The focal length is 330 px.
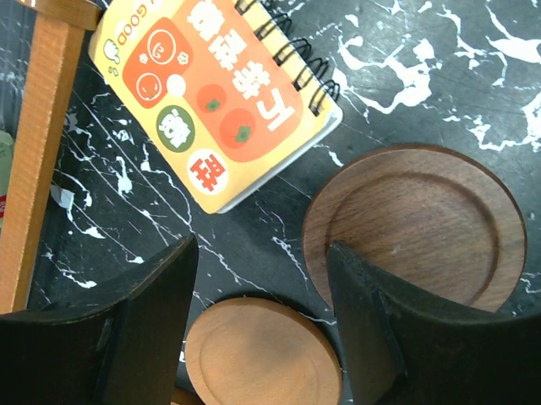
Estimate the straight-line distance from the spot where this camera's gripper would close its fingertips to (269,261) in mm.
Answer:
23

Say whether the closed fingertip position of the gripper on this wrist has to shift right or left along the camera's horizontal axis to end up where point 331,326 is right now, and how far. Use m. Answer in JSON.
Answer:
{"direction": "right", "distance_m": 0.036}

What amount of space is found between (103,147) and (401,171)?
0.504ft

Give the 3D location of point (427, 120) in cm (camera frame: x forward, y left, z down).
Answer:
(13.3, -6.6, -3.4)

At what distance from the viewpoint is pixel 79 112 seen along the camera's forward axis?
7.15 inches

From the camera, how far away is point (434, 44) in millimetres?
126

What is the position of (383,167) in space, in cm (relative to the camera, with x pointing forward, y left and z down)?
(13.2, -4.8, -1.5)

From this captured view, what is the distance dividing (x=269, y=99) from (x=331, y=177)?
4.2 centimetres

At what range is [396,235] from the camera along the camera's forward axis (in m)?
0.14

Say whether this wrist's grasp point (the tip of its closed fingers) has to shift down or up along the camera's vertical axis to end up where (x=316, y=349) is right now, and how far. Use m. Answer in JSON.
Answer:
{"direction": "down", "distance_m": 0.054}

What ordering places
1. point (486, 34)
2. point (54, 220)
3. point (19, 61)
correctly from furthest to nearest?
point (54, 220) > point (19, 61) > point (486, 34)

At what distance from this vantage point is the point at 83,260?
0.21 m

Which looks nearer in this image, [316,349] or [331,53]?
[331,53]

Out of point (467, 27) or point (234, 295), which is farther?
point (234, 295)

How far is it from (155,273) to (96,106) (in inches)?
4.82

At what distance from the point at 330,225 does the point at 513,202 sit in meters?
0.07

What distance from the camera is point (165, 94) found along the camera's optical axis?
0.500 ft

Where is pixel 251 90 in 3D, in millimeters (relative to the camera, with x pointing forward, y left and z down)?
(139, 5, -48)

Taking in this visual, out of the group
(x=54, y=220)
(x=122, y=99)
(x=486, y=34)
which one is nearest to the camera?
(x=486, y=34)

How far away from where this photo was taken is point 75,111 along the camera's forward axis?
18.2 centimetres

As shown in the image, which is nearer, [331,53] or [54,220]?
[331,53]

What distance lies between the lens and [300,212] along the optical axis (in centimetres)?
15.9

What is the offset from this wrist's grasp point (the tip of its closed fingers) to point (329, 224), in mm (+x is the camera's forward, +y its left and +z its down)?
(-4, -30, -10)

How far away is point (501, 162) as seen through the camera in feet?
0.42

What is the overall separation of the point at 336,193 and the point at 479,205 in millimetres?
54

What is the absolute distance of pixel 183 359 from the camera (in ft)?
0.67

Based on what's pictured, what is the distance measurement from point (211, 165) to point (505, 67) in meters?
0.12
